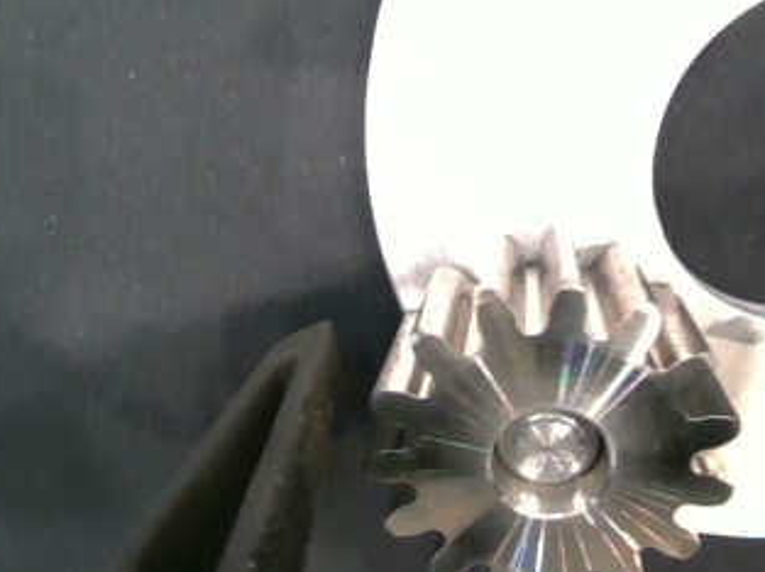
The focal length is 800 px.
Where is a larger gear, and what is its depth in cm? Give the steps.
Location: (553, 397)
Edge pixels: (374, 405), (734, 434)
Size in the image = √((734 − 374)² + (434 − 405)²) = 361 px
Physical size ≈ 4.8 cm
Distance from the camera = focal length × physical size ÷ size in the image = 800 × 4.8 ÷ 361 = 10.6 cm
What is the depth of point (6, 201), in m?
0.132
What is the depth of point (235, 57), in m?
0.121
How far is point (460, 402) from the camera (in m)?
0.103
